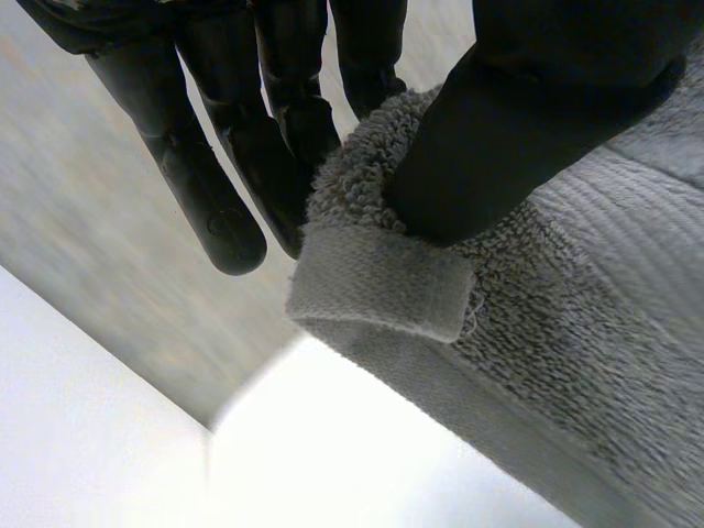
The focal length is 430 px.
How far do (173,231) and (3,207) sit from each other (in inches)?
8.70

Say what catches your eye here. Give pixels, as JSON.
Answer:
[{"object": "towel", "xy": [380, 286]}]

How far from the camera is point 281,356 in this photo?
0.759 m

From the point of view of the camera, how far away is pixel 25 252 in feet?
2.016

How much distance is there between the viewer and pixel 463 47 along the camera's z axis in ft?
2.476

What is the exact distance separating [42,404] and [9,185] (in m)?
0.318

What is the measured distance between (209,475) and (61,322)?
12.24 inches

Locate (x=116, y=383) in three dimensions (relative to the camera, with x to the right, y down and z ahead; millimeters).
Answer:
(-343, 168, 621)

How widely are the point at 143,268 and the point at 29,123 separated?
0.804 ft

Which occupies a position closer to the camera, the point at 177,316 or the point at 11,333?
the point at 11,333

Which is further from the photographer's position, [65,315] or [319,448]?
[65,315]

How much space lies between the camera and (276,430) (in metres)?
0.608

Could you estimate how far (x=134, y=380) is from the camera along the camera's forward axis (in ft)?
2.188

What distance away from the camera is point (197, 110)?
0.643m

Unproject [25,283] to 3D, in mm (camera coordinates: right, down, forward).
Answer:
(-476, 23, 622)

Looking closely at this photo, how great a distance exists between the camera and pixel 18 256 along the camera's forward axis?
2.012ft

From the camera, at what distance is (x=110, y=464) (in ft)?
1.611

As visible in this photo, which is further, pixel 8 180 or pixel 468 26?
pixel 468 26
